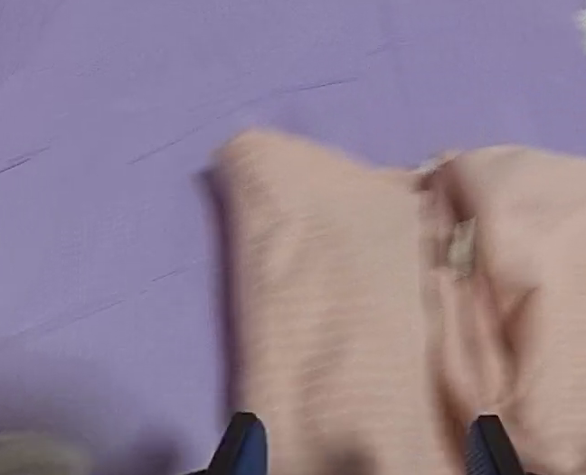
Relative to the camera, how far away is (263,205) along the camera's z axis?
21.4 cm

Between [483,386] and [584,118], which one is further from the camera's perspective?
[584,118]

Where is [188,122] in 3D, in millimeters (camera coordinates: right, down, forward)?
(-48, -52, 244)

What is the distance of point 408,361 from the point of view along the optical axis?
7.61 inches

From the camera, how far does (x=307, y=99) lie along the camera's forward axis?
11.12 inches

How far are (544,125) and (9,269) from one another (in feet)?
1.170

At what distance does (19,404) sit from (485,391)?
0.551 ft

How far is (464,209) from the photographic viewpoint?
235mm

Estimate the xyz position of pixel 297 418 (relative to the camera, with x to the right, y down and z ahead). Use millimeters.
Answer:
(0, 59, 176)

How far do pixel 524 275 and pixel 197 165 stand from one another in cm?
14.7

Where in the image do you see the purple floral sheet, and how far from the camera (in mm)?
(11, 107), 213 mm

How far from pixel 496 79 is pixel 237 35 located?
200mm

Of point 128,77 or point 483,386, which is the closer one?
point 483,386

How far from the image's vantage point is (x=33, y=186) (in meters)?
0.200

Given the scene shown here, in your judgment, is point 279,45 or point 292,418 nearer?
point 292,418

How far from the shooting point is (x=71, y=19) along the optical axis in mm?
249

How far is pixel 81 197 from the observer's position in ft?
0.673

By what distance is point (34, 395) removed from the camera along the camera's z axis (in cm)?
16.2
